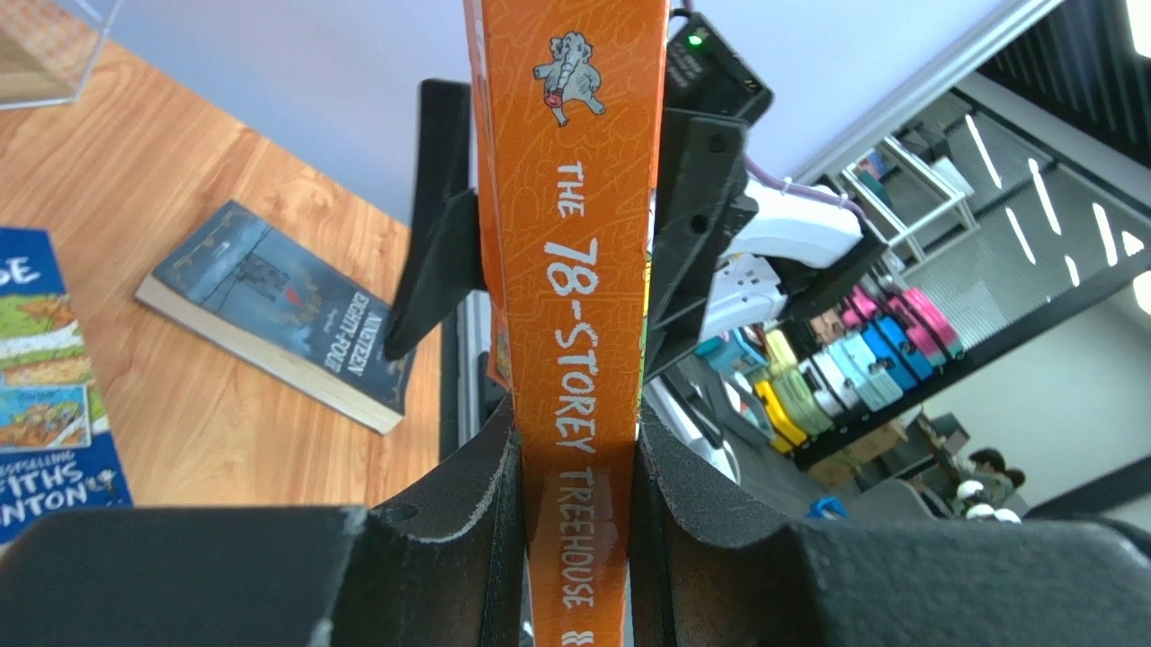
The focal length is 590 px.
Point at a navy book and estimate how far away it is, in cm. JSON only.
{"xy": [241, 286], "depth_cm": 46.0}
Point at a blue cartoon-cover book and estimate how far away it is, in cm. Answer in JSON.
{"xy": [61, 473], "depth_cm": 29.6}
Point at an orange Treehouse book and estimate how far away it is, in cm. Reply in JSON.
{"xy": [565, 55], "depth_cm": 7.3}
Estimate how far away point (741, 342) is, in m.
3.997
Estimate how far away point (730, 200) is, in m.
0.241
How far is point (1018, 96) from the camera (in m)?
3.923
